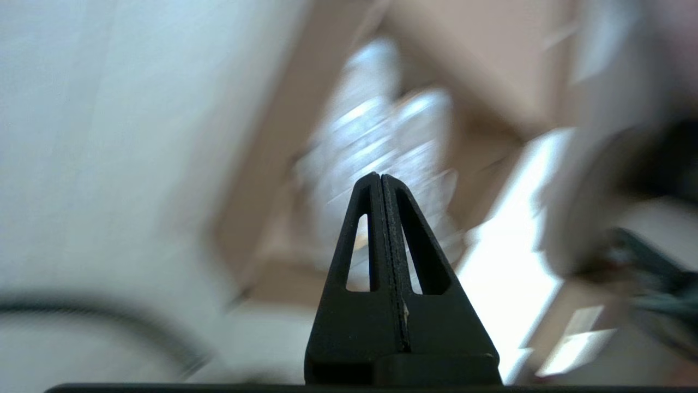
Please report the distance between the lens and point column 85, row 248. 13.8 in
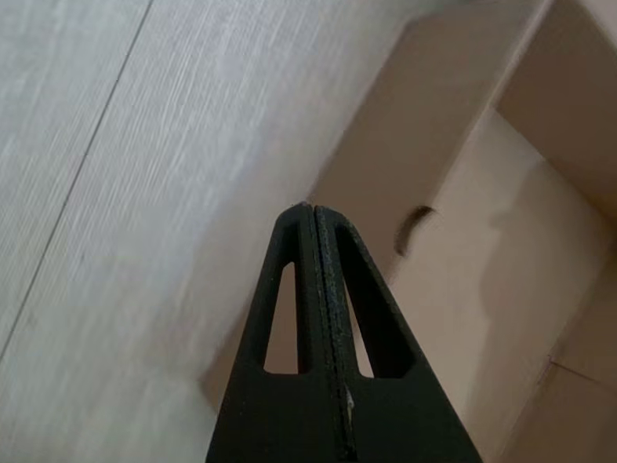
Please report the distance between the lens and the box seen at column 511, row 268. 18.0 in
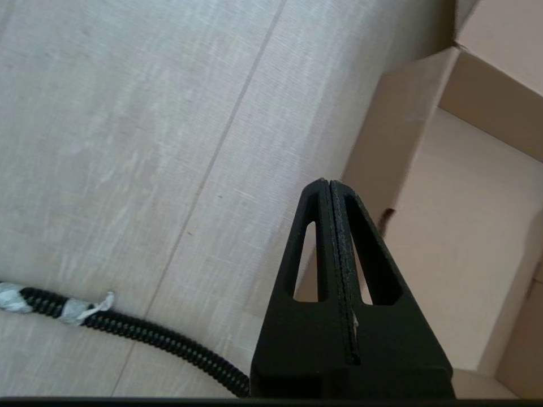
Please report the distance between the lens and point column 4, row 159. 13.1 in
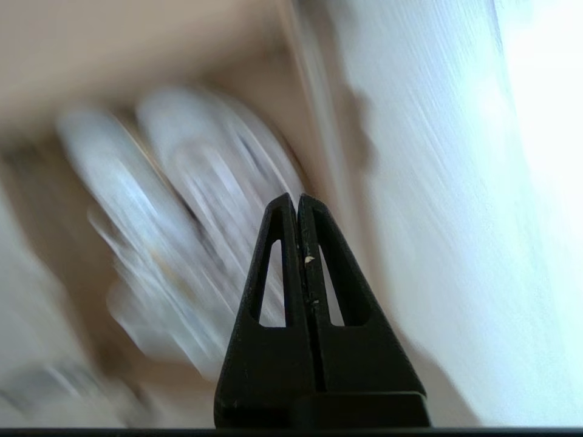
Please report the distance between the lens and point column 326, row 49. 12.2 in
